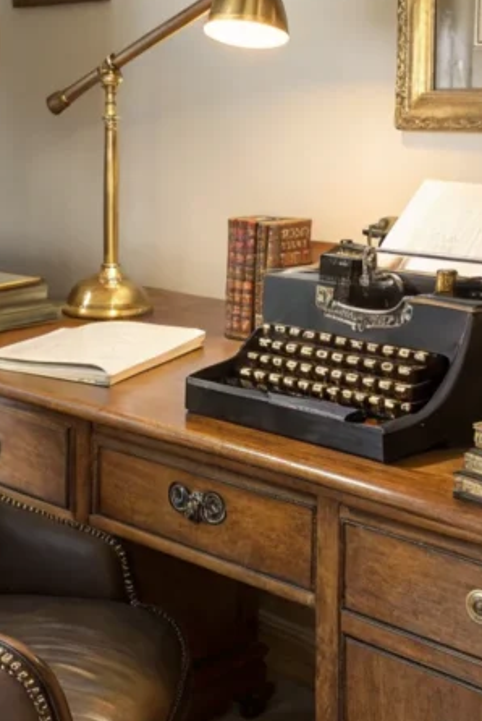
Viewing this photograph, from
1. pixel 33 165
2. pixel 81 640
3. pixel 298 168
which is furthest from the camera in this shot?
pixel 33 165

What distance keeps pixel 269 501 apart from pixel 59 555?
19.0 inches

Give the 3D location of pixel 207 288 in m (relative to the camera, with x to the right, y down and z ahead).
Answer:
(-0.08, -0.17, 3.10)

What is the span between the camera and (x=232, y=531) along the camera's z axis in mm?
1972

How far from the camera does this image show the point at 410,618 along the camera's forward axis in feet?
5.76

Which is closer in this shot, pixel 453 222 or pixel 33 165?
pixel 453 222

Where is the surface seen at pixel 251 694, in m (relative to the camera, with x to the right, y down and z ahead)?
(0.02, 0.78, 3.09)

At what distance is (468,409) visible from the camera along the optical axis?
184 centimetres

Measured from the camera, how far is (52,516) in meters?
2.24

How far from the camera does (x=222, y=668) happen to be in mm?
3031

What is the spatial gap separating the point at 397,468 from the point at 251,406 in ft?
0.87

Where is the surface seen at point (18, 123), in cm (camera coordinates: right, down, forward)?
(-60, -64, 345)

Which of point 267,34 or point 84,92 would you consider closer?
point 267,34

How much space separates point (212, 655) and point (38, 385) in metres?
1.05

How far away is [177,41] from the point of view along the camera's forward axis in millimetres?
3026

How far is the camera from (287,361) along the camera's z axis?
2.01m

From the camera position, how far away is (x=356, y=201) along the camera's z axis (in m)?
2.74

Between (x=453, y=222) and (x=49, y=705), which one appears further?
(x=453, y=222)

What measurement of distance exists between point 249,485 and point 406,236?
0.52 meters

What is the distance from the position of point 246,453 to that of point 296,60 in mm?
1240

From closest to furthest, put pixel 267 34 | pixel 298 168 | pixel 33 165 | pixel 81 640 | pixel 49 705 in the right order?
pixel 49 705 → pixel 81 640 → pixel 267 34 → pixel 298 168 → pixel 33 165

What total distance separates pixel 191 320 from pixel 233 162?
448mm

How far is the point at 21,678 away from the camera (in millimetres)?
1664
